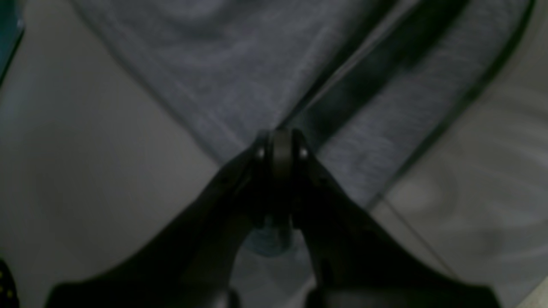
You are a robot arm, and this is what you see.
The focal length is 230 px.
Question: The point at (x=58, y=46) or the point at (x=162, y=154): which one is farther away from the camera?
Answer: The point at (x=58, y=46)

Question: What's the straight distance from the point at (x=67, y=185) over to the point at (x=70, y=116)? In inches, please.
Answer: 3.0 inches

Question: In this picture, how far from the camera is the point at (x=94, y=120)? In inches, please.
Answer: 9.7 inches

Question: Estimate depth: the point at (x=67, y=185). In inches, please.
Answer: 9.9 inches

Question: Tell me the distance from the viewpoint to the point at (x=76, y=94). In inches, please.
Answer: 10.0 inches

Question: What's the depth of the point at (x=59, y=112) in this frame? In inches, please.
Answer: 10.2 inches

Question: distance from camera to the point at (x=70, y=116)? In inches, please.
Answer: 10.0 inches

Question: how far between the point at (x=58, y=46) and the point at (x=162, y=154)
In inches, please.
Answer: 7.4 inches

